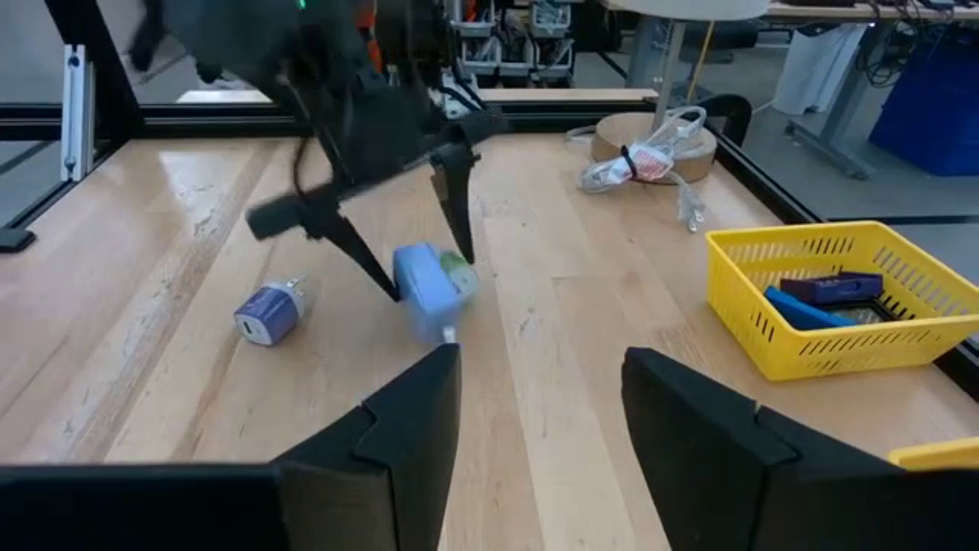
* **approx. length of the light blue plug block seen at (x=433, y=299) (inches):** 2.6
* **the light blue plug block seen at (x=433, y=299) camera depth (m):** 0.334
